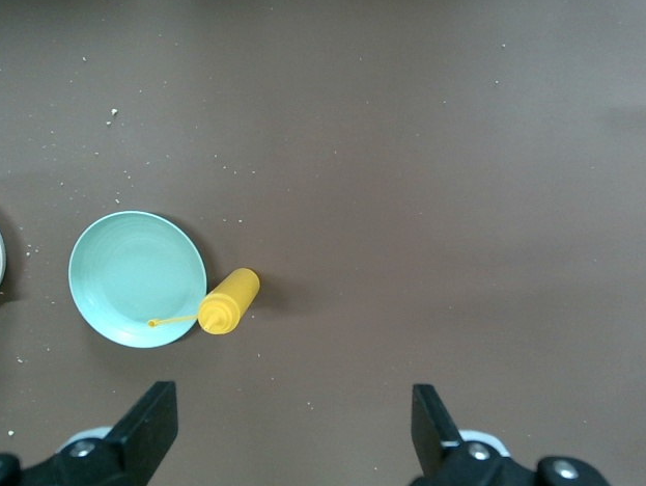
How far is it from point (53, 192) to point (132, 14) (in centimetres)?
27.1

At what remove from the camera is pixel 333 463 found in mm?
625

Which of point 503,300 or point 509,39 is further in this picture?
point 503,300

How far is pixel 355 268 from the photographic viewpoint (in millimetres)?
576

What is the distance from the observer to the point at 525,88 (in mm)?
533

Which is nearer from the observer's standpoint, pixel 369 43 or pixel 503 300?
pixel 369 43

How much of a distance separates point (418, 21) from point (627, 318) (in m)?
0.51

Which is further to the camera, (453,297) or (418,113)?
(453,297)

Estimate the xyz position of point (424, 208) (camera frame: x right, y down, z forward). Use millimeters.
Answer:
(142, -48, 561)

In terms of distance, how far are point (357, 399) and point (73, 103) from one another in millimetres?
590

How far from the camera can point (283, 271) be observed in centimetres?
58.0

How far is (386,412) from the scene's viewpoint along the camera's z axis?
609 millimetres

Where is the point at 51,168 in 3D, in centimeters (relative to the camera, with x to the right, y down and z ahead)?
(-38.8, -10.6, 57.0)

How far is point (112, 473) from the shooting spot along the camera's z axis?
98mm

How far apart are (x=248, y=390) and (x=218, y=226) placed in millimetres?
254

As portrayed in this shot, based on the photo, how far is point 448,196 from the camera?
1.829 ft

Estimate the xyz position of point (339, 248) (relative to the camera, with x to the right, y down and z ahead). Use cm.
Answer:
(2.3, 0.8, 57.2)

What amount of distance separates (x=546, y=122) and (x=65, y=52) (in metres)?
0.66

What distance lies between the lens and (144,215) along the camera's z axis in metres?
0.55

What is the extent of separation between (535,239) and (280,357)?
407 millimetres

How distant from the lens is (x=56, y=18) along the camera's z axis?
53.9cm
